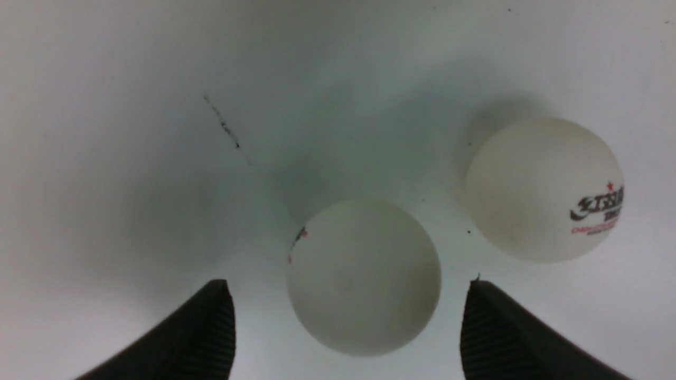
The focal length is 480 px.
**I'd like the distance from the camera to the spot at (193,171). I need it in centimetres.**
roughly 13.5cm

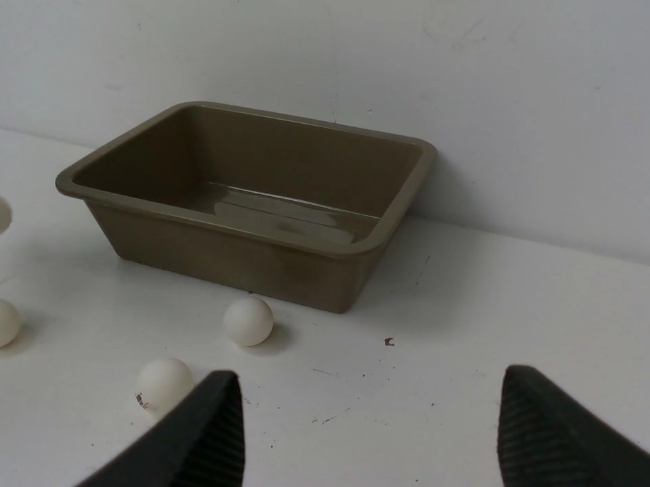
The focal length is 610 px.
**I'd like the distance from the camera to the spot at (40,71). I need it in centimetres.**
roughly 80.6cm

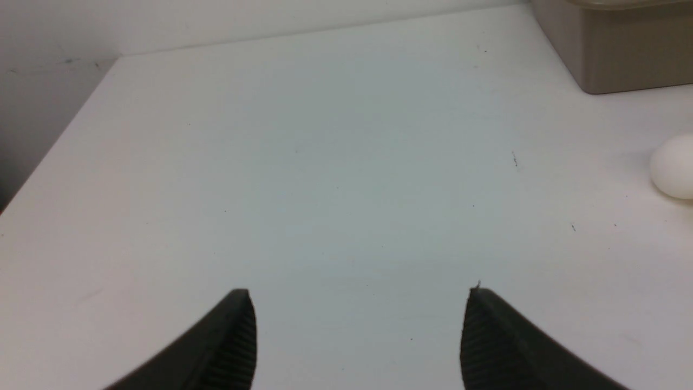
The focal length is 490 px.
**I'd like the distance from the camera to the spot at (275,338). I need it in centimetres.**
roughly 27.6cm

